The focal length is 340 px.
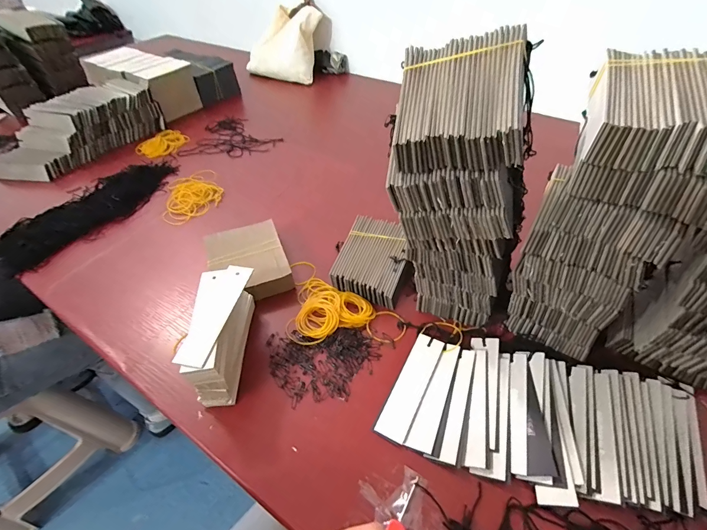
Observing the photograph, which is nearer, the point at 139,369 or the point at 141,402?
the point at 139,369

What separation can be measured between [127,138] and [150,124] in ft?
0.194

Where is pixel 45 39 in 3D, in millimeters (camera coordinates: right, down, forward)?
(-739, -539, 817)

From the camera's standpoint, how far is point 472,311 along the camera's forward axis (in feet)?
1.370

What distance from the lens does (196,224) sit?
66.2 centimetres

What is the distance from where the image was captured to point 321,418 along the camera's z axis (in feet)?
1.189

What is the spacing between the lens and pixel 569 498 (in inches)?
11.70

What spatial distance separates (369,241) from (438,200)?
0.212m

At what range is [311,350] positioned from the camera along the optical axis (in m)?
0.419

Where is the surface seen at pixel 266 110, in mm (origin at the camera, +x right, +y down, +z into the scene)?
(-243, -432, 955)

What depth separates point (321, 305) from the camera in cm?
45.3

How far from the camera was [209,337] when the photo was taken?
0.335m

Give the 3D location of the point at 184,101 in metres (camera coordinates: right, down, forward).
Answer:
(-0.410, -0.395, 0.827)

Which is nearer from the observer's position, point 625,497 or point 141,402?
point 625,497

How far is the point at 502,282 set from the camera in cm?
40.7

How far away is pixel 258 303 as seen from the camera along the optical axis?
1.513 ft

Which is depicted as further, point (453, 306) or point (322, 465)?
point (453, 306)

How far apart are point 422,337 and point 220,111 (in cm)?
80.1

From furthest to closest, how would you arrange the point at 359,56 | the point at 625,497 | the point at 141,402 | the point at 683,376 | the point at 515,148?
1. the point at 359,56
2. the point at 141,402
3. the point at 683,376
4. the point at 625,497
5. the point at 515,148

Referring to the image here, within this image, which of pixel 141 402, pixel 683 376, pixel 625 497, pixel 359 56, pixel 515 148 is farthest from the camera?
pixel 359 56

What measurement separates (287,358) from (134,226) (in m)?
0.387

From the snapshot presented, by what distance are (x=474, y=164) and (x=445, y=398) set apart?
0.804ft
